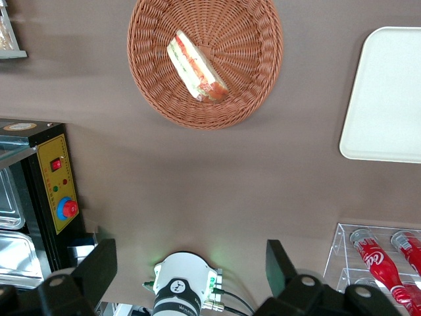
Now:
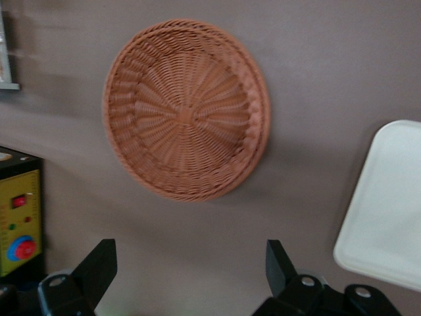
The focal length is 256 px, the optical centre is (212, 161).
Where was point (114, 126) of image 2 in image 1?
[141, 72]
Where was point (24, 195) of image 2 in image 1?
[59, 159]
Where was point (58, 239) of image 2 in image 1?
[92, 197]
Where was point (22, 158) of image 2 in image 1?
[47, 124]
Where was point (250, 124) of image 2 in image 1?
[264, 51]
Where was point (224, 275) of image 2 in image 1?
[252, 190]
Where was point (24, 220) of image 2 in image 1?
[63, 183]
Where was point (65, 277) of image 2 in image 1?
on the gripper
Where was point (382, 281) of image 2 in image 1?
[376, 163]
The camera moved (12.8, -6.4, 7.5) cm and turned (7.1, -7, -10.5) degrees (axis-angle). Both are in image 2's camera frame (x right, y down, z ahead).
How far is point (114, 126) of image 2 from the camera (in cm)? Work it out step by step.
In image 1: (141, 72)
Lens distortion: small
With the camera's turn undone = (141, 72) rotated by (-7.1, 7, 10.5) degrees = (189, 100)
Shift in x = 189 - 114 = 75 px
Pixels from centre = 189 - 212 = -23 px
Depth = (focal length * move right - pixels from centre * move ahead) / shift = (256 * 12.8 - (-23) * 7.5) / 75 = (3276.8 - (-172.5)) / 75 = 3449.3 / 75 = 46.0 cm
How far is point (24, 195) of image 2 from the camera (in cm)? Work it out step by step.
In image 1: (59, 159)
Lens distortion: small
With the camera's turn undone = (59, 159) rotated by (-7.1, 7, 10.5) degrees = (98, 166)
Shift in x = 98 - 24 = 74 px
Pixels from centre = 98 - 212 = -114 px
Depth = (focal length * move right - pixels from centre * move ahead) / shift = (256 * 12.8 - (-114) * 7.5) / 74 = (3276.8 - (-855)) / 74 = 4131.8 / 74 = 55.8 cm
